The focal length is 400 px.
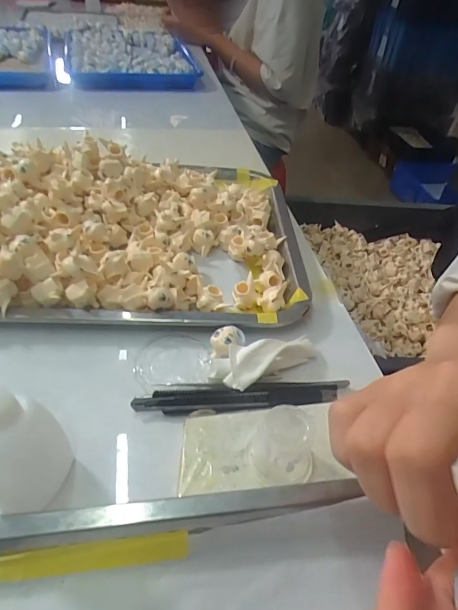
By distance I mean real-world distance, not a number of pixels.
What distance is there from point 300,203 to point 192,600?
2.117 feet

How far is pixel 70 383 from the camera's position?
0.895ft

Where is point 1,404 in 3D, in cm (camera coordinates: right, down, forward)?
(-9.7, 4.3, 17.2)

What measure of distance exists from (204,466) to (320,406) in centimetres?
8.5

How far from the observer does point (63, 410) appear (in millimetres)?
258

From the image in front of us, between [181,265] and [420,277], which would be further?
[420,277]

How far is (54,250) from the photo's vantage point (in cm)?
31.3

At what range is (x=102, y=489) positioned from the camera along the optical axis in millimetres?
224

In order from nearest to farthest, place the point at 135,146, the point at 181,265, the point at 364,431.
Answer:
the point at 364,431
the point at 181,265
the point at 135,146

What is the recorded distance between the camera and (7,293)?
0.290 meters

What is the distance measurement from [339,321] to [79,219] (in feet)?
0.793

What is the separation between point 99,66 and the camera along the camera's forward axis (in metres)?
0.731

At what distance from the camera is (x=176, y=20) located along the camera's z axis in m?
1.062

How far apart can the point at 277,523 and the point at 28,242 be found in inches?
10.22

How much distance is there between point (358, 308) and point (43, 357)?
46.7 cm

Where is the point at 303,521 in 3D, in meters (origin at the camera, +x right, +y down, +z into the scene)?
(0.038, 0.112, 0.207)

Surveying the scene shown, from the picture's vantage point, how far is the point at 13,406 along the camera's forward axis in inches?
6.91

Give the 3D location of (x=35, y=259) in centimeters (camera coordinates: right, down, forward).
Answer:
(-14.6, -3.4, 30.3)

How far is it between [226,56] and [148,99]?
0.331 meters

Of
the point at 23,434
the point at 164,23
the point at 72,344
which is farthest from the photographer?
the point at 164,23

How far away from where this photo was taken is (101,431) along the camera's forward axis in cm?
25.0

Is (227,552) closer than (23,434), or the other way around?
(23,434)

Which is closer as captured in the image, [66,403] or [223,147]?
[66,403]
